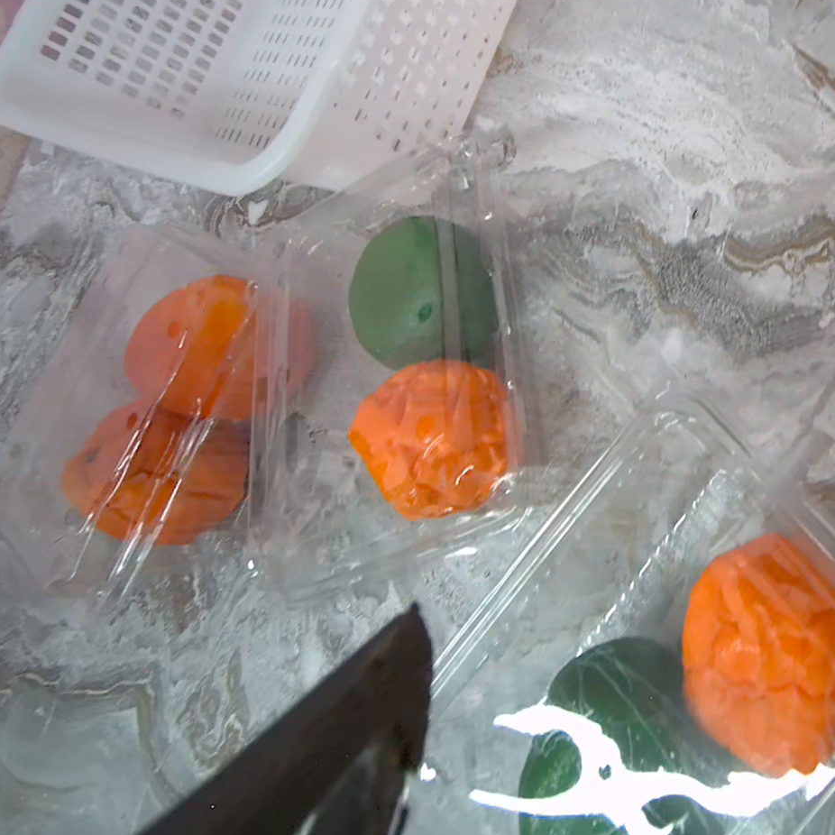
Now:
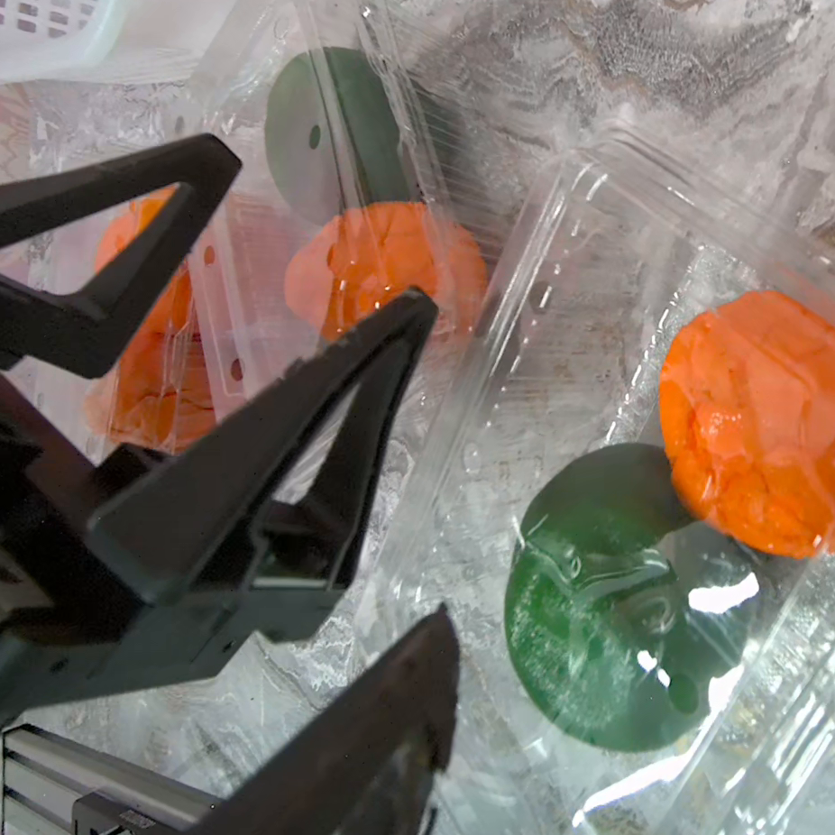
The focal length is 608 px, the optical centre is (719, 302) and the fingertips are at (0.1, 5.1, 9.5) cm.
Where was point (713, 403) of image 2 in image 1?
[736, 634]
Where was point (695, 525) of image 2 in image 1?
[700, 733]
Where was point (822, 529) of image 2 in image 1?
[806, 759]
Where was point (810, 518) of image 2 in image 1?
[799, 748]
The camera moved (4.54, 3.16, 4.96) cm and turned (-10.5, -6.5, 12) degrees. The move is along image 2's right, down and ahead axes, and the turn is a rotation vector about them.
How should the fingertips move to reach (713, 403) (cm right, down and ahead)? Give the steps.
In image 1: (736, 634)
Lens distortion: small
Corrected for the turn = (736, 634) rotated by (10.5, 6.5, -12) degrees = (855, 489)
Shift in x = 855 - 713 = 142 px
Pixels from centre = 855 - 719 = 136 px
Depth = (focal length × move right - pixels from centre × move ahead) / shift = (608 × 4.54 - 136 × 4.96) / 142 = (2760.32 - 674.56) / 142 = 2085.76 / 142 = 14.7 cm
Right of the camera = (x - centre x) × depth / focal length = (713 - 719) × 14.7 / 608 = -0.1 cm
Down from the camera = (y - centre y) × depth / focal length = (403 - 302) × 14.7 / 608 = 2.4 cm
From the fingertips = (right, down, depth) - fingertips = (-0.1, 2.4, 14.7) - (0.1, 5.1, 9.5) = (-0.2, -2.7, 5.2) cm
Would the fingertips close on that exact spot? no
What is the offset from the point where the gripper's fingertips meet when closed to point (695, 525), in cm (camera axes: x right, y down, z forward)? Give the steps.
In image 1: (700, 733)
Lens distortion: small
Corrected for the turn = (700, 733) rotated by (10.5, 6.5, -12) degrees = (838, 576)
Shift in x = 838 - 695 = 143 px
Pixels from centre = 838 - 719 = 119 px
Depth = (focal length × move right - pixels from centre × move ahead) / shift = (608 × 4.54 - 119 × 4.96) / 143 = (2760.32 - 590.24) / 143 = 2170.08 / 143 = 15.2 cm
Right of the camera ≈ -0.6 cm
Down from the camera ≈ 5.2 cm
From the fingertips = (right, down, depth) - fingertips = (-0.6, 5.2, 15.2) - (0.1, 5.1, 9.5) = (-0.7, 0.1, 5.7) cm
Would the fingertips close on that exact spot? no
